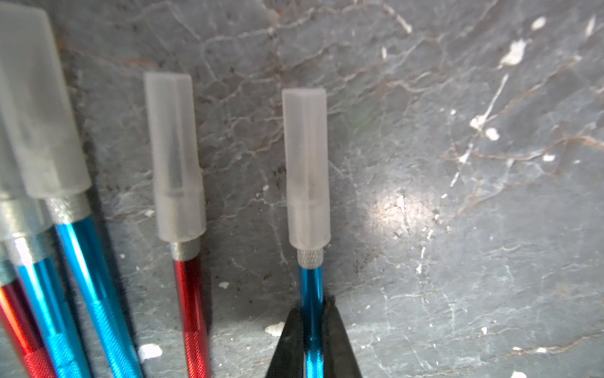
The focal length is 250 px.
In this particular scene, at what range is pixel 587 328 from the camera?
9.8cm

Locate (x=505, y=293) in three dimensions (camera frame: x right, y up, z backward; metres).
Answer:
(0.077, -0.037, -0.091)

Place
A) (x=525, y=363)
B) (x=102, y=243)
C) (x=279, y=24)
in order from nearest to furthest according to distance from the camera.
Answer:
(x=279, y=24) → (x=102, y=243) → (x=525, y=363)

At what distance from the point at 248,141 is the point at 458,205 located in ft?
0.224

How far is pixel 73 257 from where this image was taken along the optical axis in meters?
0.076

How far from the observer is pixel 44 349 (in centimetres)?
9.4

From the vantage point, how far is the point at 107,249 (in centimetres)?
8.5

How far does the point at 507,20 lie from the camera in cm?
6.0

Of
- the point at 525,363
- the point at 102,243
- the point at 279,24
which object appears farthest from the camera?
the point at 525,363

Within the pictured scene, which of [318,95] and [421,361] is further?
[421,361]

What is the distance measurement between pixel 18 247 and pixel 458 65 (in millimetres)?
131

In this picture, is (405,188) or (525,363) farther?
(525,363)

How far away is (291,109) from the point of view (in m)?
0.067

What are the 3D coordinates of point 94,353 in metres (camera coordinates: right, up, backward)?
(-0.080, -0.060, -0.102)

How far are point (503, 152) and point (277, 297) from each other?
3.38 inches

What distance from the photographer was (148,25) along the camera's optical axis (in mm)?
62

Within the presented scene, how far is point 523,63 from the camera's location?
0.063 m

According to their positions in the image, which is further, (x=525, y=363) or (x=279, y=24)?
(x=525, y=363)

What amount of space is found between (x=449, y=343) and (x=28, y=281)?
148 mm

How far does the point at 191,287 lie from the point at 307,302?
0.038 m

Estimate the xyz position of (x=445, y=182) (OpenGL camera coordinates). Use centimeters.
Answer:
(4.5, 0.2, -7.6)

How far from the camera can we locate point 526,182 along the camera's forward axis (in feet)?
0.247

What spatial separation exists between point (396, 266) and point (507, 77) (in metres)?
0.063
